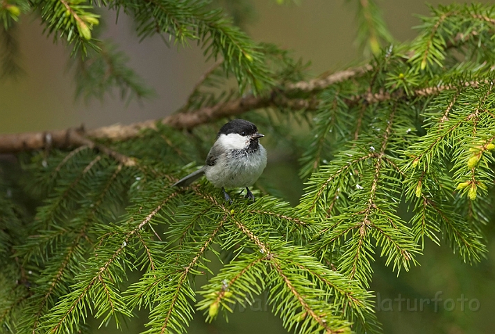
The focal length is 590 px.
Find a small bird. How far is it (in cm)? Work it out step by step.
Pixel: (232, 158)
Endpoints: (187, 186), (257, 132)
Apparent size = √((257 - 187)² + (186 - 132)²) = 88 px
Physical size ≈ 6.6 cm
Depth = focal length × physical size / apparent size = 590 × 6.6 / 88 = 44.2 cm
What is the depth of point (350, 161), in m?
0.377
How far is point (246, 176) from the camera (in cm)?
43.3
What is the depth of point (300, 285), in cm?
31.7
